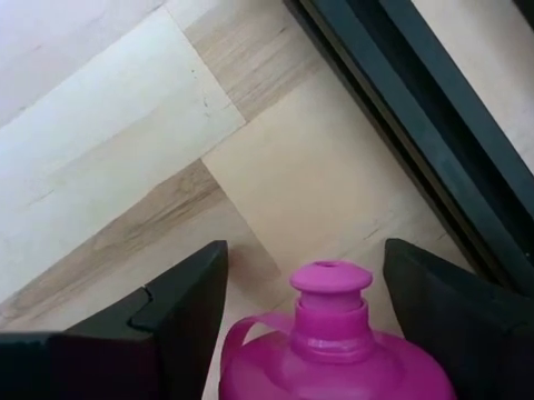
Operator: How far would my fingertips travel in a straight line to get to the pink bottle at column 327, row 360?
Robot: 0.046 m away.
